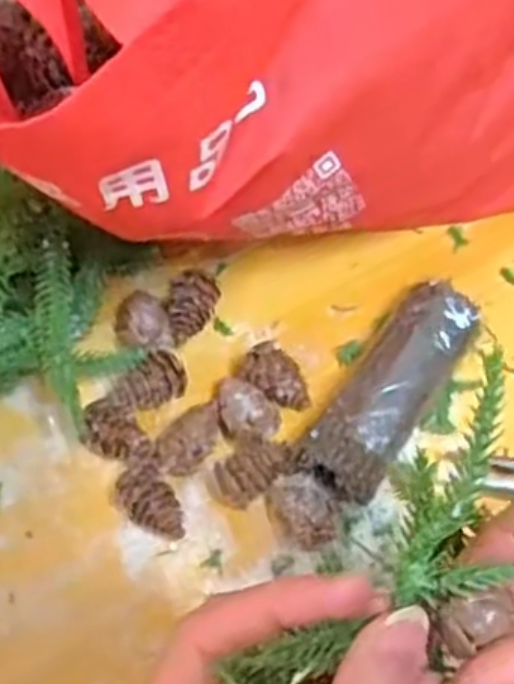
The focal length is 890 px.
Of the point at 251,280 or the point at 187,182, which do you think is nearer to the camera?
the point at 187,182

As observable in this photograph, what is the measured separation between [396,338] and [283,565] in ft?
0.37

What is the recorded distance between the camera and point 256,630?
19.0cm

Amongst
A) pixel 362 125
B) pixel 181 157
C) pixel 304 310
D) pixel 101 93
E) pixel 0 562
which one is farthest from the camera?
pixel 304 310

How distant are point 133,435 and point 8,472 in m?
0.06

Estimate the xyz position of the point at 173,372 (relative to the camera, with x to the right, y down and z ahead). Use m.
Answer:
(-0.037, 0.015, 0.413)

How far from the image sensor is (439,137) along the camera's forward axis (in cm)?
38.0

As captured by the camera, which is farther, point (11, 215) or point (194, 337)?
point (194, 337)

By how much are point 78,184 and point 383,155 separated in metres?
0.14

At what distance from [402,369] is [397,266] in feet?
0.24

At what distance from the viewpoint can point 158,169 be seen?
296 mm

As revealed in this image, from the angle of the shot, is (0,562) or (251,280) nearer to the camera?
(0,562)

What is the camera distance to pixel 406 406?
388 millimetres

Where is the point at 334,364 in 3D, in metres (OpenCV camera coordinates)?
(0.037, 0.011, 0.424)

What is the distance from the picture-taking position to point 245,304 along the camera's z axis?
0.44 m

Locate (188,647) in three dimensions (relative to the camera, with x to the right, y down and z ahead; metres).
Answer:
(-0.015, 0.067, 0.191)

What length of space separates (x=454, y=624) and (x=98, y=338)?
284mm

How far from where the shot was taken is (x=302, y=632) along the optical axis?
0.626ft

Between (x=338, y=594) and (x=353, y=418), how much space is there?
0.19 m

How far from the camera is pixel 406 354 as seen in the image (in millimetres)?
395

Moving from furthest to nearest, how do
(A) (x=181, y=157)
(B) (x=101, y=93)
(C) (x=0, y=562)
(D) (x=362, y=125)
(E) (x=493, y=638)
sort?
(C) (x=0, y=562) > (D) (x=362, y=125) > (A) (x=181, y=157) > (B) (x=101, y=93) > (E) (x=493, y=638)

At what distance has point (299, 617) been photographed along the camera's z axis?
19.1 centimetres

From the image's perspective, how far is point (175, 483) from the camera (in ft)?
1.31
